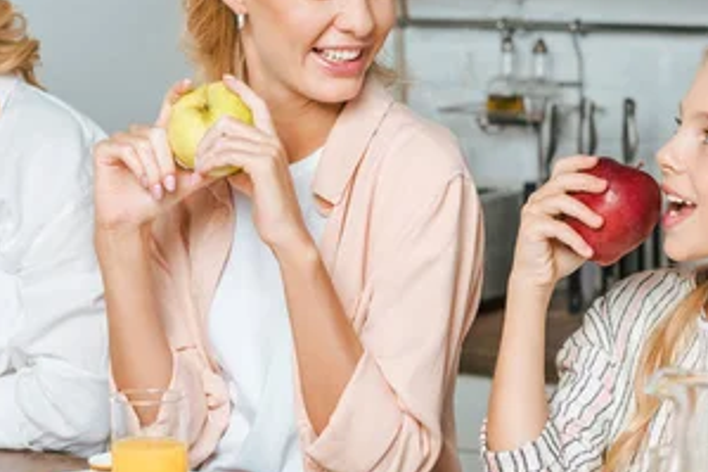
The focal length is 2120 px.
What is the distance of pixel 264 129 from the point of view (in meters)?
2.45

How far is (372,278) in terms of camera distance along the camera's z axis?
2.47 meters

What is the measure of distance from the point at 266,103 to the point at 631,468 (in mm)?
653

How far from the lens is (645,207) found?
2.33m

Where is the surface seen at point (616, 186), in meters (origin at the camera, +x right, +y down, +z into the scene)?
(0.29, -0.05, 2.32)

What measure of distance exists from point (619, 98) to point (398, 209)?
174 centimetres

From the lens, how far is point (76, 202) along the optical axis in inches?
107

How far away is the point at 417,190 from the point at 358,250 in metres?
0.10

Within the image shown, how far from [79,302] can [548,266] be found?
2.15ft

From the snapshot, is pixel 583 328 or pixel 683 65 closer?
pixel 583 328

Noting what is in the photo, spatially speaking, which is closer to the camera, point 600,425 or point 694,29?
point 600,425

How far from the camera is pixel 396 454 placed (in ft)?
7.81

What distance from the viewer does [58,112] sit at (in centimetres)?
280

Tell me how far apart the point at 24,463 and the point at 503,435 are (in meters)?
0.58

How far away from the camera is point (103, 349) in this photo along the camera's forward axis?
8.77 ft

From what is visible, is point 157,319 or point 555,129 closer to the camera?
point 157,319

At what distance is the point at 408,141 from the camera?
2.51 metres

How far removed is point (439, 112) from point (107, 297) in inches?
75.5

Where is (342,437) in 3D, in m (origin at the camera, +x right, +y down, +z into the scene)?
(-0.01, 0.23, 2.37)

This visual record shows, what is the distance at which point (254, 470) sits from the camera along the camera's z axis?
2546 millimetres

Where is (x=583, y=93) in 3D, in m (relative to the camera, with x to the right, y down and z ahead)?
(0.45, -0.28, 4.17)
